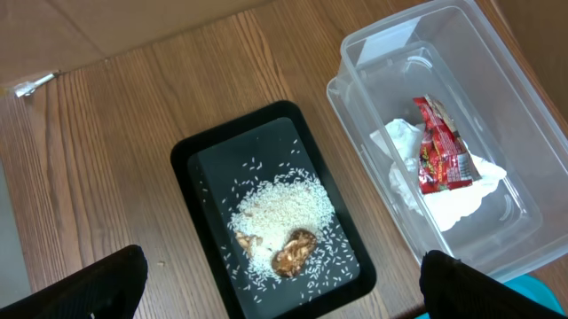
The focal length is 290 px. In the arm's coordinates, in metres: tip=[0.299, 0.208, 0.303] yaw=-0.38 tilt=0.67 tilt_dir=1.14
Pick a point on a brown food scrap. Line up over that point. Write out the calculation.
Brown food scrap: at (288, 260)
Spot straight below the gripper: (273, 233)
Error right in the image ≈ 0.020 m
Error up in the image ≈ -0.035 m
Image right, in the arm's axes = (cos(yaw), sin(yaw)) = (cos(-0.38), sin(-0.38)) = (0.929, -0.371)
Image up, in the arm's axes = (-sin(yaw), cos(yaw)) = (0.371, 0.929)
Move = error right × image right + error up × image up = 0.020 × (0.929, -0.371) + (-0.035) × (0.371, 0.929) = (0.006, -0.040) m
New position = tip + move = (0.299, 0.208) + (0.006, -0.040) = (0.305, 0.168) m
Length of the move = √(0.006² + (-0.040)²) = 0.040 m
Lined up already (within 0.02 m)? 0.040 ≥ 0.02, so no
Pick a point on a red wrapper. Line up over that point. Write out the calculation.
Red wrapper: at (446, 171)
Spot straight below the gripper: (273, 233)
Error right in the image ≈ 0.215 m
Error up in the image ≈ 0.078 m
Image right, in the arm's axes = (cos(yaw), sin(yaw)) = (cos(-0.38), sin(-0.38)) = (0.929, -0.371)
Image up, in the arm's axes = (-sin(yaw), cos(yaw)) = (0.371, 0.929)
Move = error right × image right + error up × image up = 0.215 × (0.929, -0.371) + 0.078 × (0.371, 0.929) = (0.229, -0.007) m
New position = tip + move = (0.299, 0.208) + (0.229, -0.007) = (0.528, 0.201) m
Length of the move = √(0.229² + (-0.007)²) = 0.229 m
Lined up already (within 0.02 m)? 0.229 ≥ 0.02, so no
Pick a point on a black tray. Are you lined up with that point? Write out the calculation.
Black tray: at (267, 136)
Spot straight below the gripper: (273, 233)
Error right in the image ≈ -0.011 m
Error up in the image ≈ 0.139 m
Image right, in the arm's axes = (cos(yaw), sin(yaw)) = (cos(-0.38), sin(-0.38)) = (0.929, -0.371)
Image up, in the arm's axes = (-sin(yaw), cos(yaw)) = (0.371, 0.929)
Move = error right × image right + error up × image up = -0.011 × (0.929, -0.371) + 0.139 × (0.371, 0.929) = (0.041, 0.133) m
New position = tip + move = (0.299, 0.208) + (0.041, 0.133) = (0.340, 0.341) m
Length of the move = √(0.041² + 0.133²) = 0.139 m
Lined up (within 0.02 m)? 0.139 ≥ 0.02, so no
